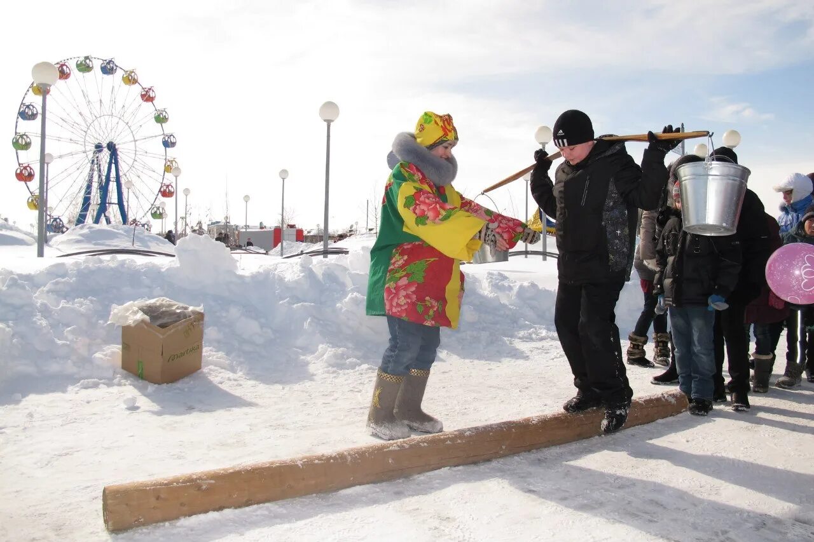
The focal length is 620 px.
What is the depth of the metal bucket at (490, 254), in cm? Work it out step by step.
Edge pixels: (474, 255), (508, 252)
True size ≈ 17.8 cm
Apparent size = √((508 - 474)² + (255 - 252)²) = 34 px
Distance from the camera = focal length × true size / apparent size = 620 × 17.8 / 34 = 324.6 cm
